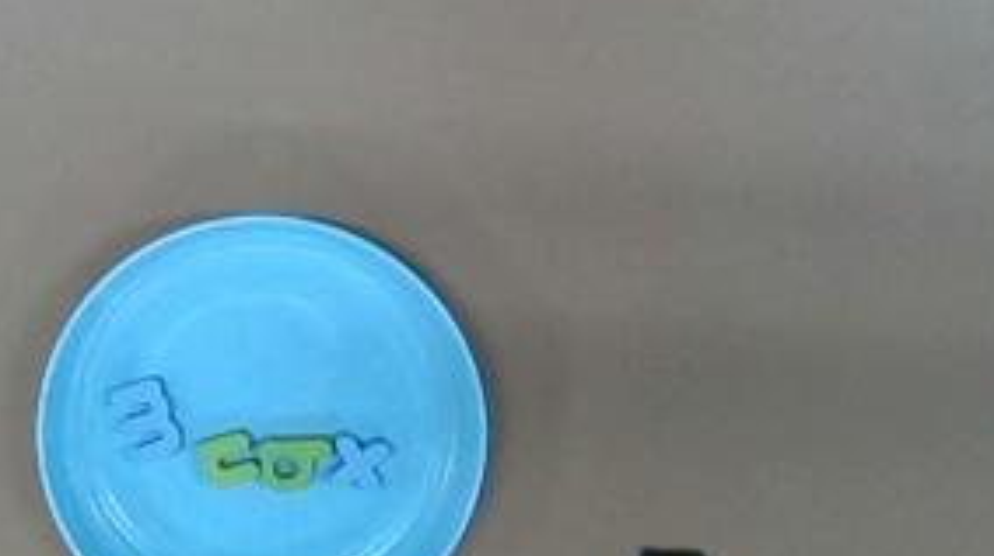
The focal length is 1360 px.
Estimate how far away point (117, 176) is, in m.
0.616
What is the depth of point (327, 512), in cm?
62.2
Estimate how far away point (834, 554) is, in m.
0.628
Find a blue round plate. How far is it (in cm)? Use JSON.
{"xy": [264, 403], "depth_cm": 61.9}
